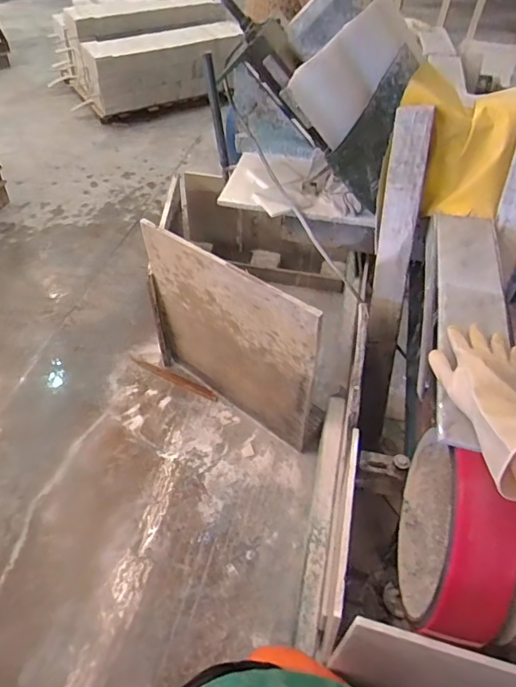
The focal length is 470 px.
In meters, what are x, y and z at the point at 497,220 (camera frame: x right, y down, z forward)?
(0.443, -0.229, 0.898)

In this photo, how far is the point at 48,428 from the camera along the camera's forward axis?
146.4 cm

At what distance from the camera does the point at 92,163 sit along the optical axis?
7.941 ft

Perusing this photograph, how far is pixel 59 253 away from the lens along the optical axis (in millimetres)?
1958

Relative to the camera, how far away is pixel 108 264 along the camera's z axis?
1.916 metres

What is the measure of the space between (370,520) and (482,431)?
2.709ft

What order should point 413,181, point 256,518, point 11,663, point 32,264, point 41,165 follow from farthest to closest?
1. point 41,165
2. point 32,264
3. point 256,518
4. point 11,663
5. point 413,181

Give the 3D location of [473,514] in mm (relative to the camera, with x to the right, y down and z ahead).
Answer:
(240, 191, 546)

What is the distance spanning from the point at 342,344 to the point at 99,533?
89.7 cm

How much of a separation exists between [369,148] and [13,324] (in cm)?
143.5

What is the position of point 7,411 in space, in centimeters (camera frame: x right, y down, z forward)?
(-81.2, 22.0, 150.2)

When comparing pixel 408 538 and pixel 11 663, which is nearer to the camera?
pixel 408 538

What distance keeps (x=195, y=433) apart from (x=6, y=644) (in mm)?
678

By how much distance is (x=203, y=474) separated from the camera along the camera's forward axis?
53.81 inches

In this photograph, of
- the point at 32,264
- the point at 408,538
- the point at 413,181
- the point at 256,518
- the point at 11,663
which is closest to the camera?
the point at 408,538

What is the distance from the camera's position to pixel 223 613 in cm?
113.0

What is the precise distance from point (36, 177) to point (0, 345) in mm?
1060

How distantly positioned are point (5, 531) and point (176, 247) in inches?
34.34

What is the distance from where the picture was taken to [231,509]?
1300mm

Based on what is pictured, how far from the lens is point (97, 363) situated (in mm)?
1629

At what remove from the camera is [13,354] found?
1.660 meters

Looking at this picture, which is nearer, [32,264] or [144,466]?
[144,466]
